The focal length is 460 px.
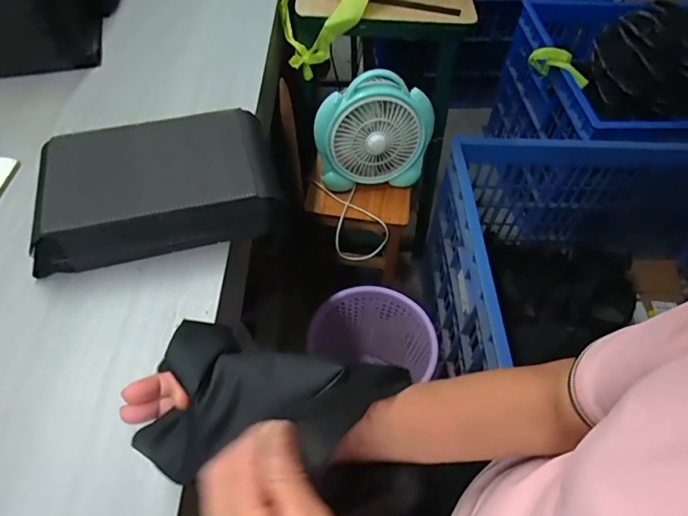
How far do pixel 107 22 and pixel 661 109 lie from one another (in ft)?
4.096

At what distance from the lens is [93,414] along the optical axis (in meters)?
0.430

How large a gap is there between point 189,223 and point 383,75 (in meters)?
0.520

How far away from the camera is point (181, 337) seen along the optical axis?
33.7cm

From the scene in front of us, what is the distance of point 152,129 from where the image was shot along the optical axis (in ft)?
1.851

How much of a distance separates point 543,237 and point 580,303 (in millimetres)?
200

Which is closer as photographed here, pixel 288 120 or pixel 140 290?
pixel 140 290

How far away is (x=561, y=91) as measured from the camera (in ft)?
4.092

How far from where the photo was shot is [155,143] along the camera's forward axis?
1.800 feet

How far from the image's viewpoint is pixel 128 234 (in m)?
0.498

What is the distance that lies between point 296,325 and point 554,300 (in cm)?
67.1

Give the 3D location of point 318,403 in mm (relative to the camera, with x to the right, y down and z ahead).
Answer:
(-17, 97, 310)

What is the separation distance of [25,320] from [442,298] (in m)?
0.895

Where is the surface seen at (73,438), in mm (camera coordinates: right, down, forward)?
(-244, 163, 418)

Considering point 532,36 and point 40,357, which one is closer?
point 40,357

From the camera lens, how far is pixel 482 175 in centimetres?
114.3

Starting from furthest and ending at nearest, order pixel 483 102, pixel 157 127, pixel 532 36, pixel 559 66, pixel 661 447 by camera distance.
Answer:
1. pixel 483 102
2. pixel 532 36
3. pixel 559 66
4. pixel 157 127
5. pixel 661 447

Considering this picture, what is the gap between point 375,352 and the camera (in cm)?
123.7

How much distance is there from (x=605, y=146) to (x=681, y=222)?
349 millimetres

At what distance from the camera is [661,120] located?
1055mm

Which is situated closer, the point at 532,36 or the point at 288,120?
the point at 288,120

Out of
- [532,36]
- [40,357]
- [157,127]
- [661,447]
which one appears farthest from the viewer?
[532,36]

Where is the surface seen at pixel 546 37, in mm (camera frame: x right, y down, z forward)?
(584, -636, 1335)
